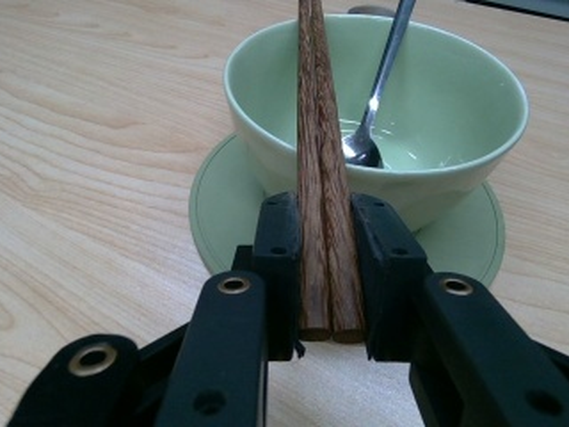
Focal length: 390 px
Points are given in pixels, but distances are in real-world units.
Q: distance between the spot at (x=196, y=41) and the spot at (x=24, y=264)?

The distance is about 9.1 inches.

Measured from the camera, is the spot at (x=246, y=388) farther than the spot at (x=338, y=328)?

No

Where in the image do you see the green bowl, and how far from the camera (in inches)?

(x=448, y=114), 7.5 inches

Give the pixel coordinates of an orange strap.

I can't see the orange strap here.

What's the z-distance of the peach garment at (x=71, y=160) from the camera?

I'd need a view that shows the peach garment, and this one doesn't.

